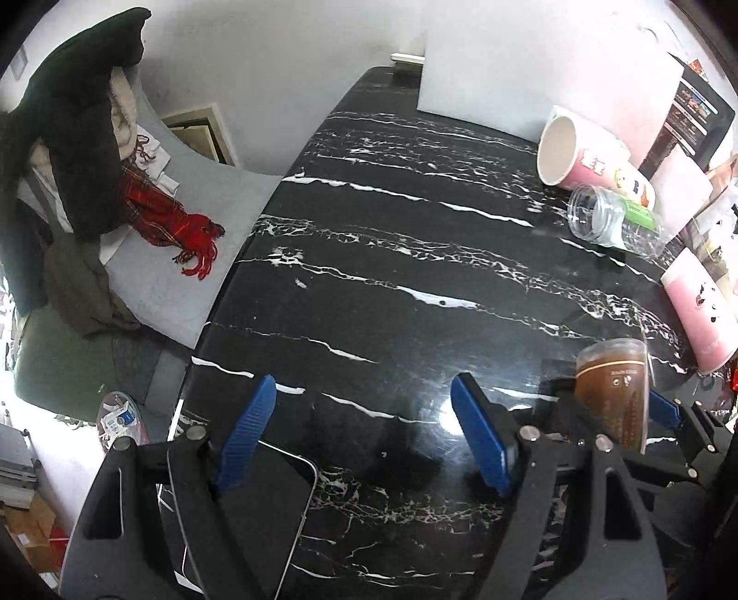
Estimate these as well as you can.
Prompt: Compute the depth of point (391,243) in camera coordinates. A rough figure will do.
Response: 0.22 metres.

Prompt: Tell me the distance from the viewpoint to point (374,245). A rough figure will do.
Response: 0.22 metres.

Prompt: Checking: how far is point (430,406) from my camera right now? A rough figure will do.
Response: 0.17 metres.

